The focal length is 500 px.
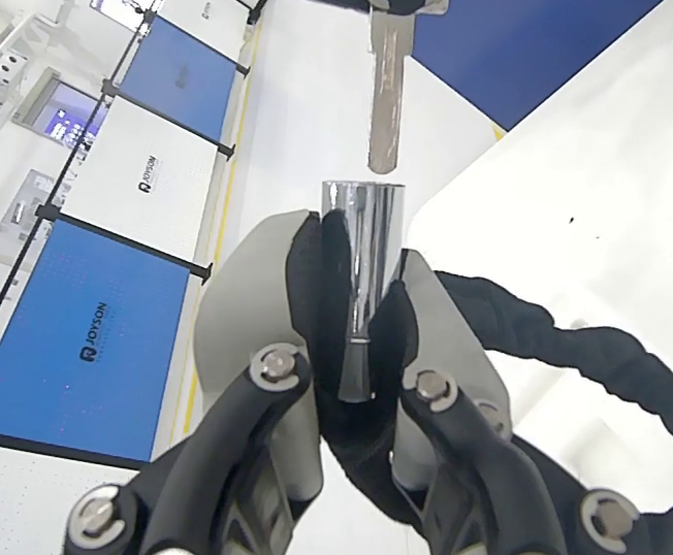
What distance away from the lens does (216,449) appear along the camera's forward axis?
72 millimetres

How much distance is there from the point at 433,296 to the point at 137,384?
320.5cm

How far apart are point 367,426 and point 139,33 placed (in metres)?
5.662

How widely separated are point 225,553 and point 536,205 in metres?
0.576

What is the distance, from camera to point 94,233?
3.382 m

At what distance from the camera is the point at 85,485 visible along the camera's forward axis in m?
2.532

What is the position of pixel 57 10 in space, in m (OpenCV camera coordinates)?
(-3.081, -2.937, 5.344)

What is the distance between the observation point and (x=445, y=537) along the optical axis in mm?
77

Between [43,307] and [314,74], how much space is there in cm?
230.6

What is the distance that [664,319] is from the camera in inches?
15.90

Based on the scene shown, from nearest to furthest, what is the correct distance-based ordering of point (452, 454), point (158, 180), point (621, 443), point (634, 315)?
1. point (452, 454)
2. point (621, 443)
3. point (634, 315)
4. point (158, 180)

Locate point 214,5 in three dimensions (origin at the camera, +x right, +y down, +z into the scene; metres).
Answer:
(-1.421, -3.150, 5.632)

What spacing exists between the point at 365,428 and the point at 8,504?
2.832m

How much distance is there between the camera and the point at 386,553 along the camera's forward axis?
53.75 inches

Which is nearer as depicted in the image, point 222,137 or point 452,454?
point 452,454

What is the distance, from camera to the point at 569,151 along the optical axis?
0.560 m

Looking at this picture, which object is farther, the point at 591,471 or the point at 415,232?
the point at 415,232

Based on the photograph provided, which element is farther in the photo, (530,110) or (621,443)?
(530,110)

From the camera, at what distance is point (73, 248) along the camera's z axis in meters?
3.229

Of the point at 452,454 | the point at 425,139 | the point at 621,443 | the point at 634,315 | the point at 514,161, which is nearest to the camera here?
the point at 452,454

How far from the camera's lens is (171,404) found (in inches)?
121.20

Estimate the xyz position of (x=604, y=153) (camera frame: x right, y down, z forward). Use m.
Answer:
(0.292, -0.136, 0.518)

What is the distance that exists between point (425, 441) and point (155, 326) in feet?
11.319
